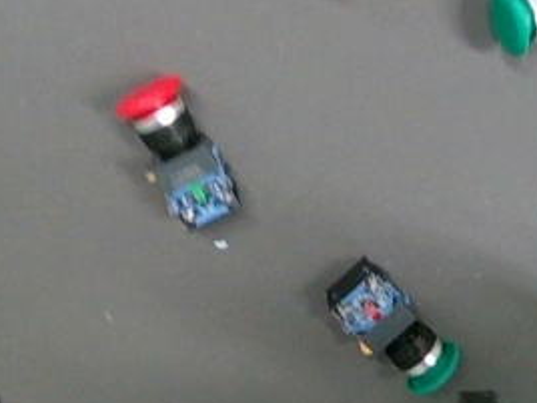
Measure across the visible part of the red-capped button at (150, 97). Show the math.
Physical span: about 3.6 cm
Endpoints: (119, 113), (182, 82)
Apparent span = sqrt((182 - 119)^2 + (113 - 82)^2) = 70 px
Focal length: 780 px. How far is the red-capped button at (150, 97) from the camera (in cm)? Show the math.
Depth = focal length * physical span / apparent span = 780 * 3.6 / 70 = 40.1 cm
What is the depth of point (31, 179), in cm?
43.5
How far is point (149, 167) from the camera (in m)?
0.44
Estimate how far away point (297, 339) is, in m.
0.47
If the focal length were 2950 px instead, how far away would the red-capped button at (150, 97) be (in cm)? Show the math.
Depth = focal length * physical span / apparent span = 2950 * 3.6 / 70 = 151.7 cm
